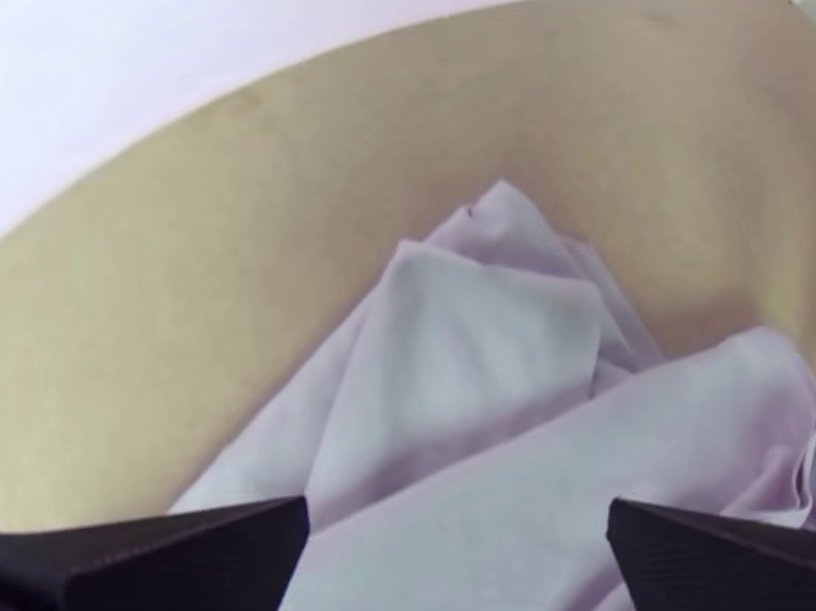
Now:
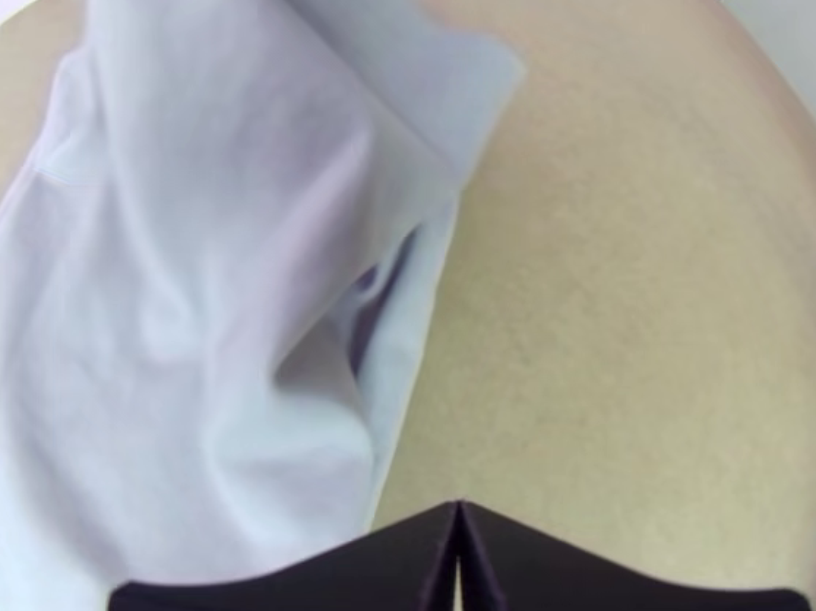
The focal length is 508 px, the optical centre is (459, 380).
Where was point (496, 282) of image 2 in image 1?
hidden
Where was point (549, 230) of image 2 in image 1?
hidden
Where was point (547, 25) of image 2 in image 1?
[806, 224]
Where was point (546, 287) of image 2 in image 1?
hidden
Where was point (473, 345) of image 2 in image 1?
out of view
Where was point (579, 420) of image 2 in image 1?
out of view
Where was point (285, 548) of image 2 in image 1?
out of view
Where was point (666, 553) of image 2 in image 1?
out of view
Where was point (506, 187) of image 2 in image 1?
hidden
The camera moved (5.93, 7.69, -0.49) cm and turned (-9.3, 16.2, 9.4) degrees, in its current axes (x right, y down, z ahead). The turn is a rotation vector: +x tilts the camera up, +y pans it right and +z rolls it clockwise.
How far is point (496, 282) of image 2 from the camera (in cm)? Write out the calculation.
In image 1: hidden, so can't triangulate
Depth: about 23.8 cm
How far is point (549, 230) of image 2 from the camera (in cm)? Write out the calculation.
In image 1: hidden, so can't triangulate
Depth: about 25.5 cm
